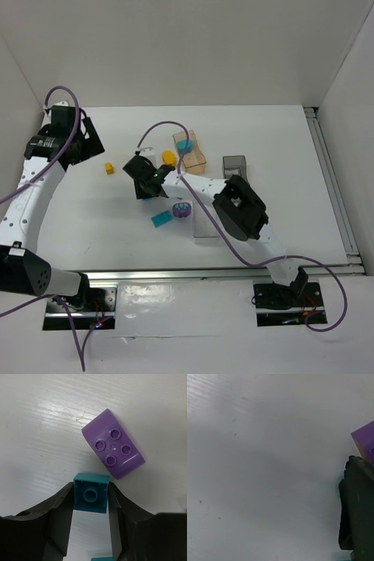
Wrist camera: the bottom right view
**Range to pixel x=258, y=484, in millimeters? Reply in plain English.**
It's about 387 millimeters away.

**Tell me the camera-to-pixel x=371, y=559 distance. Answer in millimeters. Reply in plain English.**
That's 114 millimeters.

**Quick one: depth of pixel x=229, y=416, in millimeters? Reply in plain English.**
Roughly 366 millimeters from the viewpoint.

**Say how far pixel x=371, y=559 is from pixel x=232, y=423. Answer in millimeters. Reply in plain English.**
I get 278 millimeters.

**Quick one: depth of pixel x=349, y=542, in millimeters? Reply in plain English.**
It's about 344 millimeters away.

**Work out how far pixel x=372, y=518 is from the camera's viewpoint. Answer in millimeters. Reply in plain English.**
Depth: 110 millimeters.

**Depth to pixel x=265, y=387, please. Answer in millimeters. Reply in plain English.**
Close to 366 millimeters.

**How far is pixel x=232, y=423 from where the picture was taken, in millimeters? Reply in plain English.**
Close to 368 millimeters.

